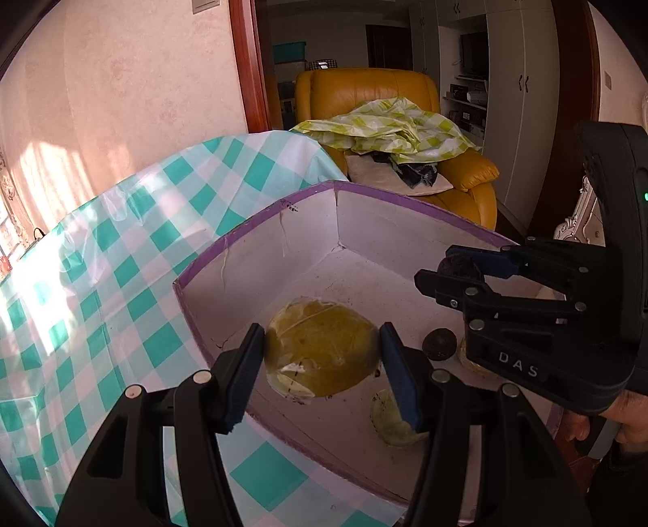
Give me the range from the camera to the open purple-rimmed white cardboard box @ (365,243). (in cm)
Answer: roughly 35.8cm
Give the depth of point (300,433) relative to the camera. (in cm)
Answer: roughly 19.7cm
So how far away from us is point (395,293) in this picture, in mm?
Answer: roughly 321mm
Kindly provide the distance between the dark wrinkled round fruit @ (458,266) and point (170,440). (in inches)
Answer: roughly 12.7in
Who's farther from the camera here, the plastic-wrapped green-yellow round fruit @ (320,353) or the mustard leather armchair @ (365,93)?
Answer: the mustard leather armchair
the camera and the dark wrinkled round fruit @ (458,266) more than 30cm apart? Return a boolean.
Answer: false
